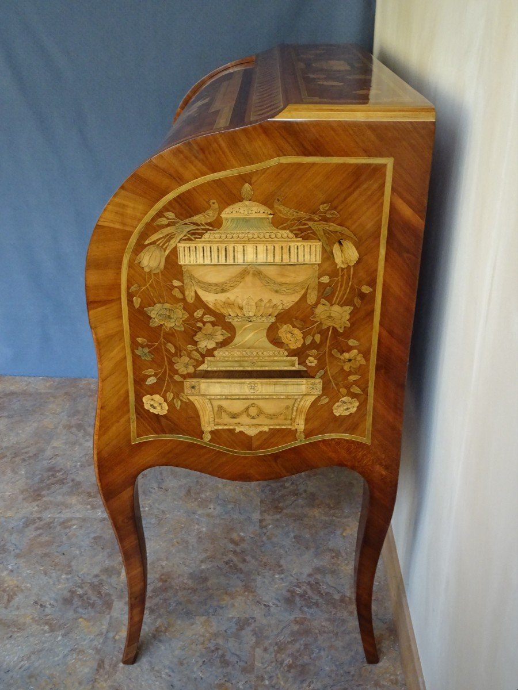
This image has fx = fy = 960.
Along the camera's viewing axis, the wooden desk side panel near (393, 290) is 147.1 cm out.
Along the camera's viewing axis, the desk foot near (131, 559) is 175.4 cm out.
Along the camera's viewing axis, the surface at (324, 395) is 155.8 cm out.
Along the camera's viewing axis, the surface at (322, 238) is 143.6 cm out.
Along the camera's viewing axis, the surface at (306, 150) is 137.4 cm out.
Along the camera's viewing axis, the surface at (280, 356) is 153.0 cm out.
